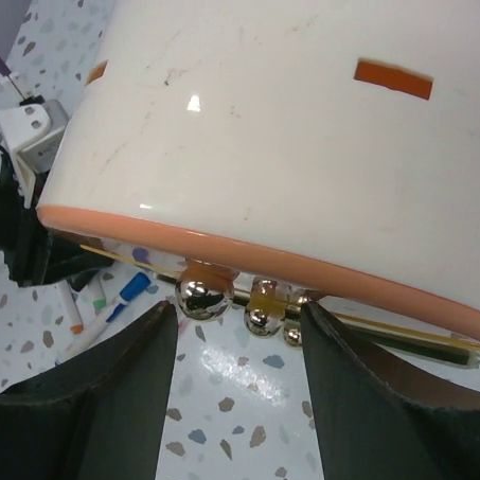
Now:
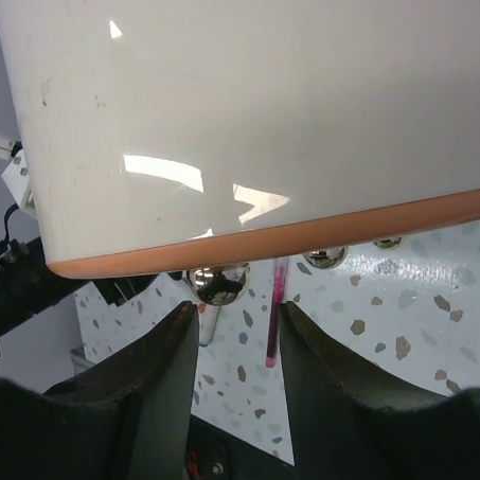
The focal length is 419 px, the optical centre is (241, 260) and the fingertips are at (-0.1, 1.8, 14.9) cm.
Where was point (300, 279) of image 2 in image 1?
[191, 341]
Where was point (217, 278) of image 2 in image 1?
[206, 295]
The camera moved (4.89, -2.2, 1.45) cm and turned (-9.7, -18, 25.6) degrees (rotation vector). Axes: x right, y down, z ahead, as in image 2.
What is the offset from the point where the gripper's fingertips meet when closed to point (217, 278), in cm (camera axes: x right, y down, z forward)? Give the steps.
Same point in image 1: (206, 295)
Lens distortion: small
Without the rotation = (206, 295) rotated by (9.7, 18, -25.6) degrees = (339, 208)
Disparity in x = 339 - 217 = 122 px
Pixels from centre = 339 - 241 = 98 px
Depth = (focal length * move right - pixels from centre * move ahead) / disparity = (419 * 4.89 - 98 * 1.45) / 122 = (2048.91 - 142.1) / 122 = 1906.81 / 122 = 15.6 cm
Right of the camera = (x - centre x) * depth / focal length = (217 - 241) * 15.6 / 419 = -0.9 cm
Down from the camera = (y - centre y) * depth / focal length = (278 - 260) * 15.6 / 419 = 0.7 cm
Offset = (right, down, depth) - fingertips = (-0.9, 0.7, 15.6) - (-0.1, 1.8, 14.9) = (-0.8, -1.1, 0.7) cm
Would closing now pinch that exact spot? maybe
